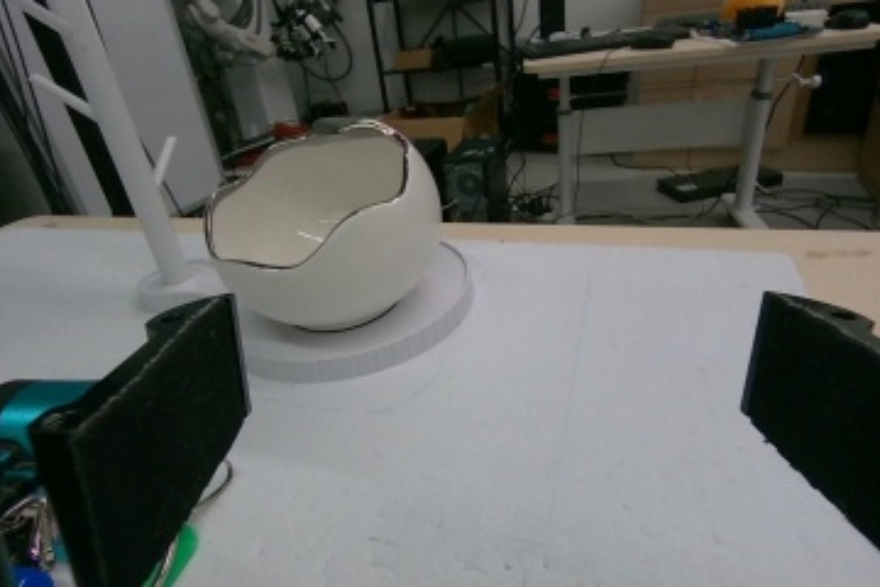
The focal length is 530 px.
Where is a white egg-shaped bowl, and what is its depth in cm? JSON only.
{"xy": [321, 184], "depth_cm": 34.9}
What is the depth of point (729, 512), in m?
0.194
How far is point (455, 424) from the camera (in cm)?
25.1
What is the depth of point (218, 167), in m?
2.351
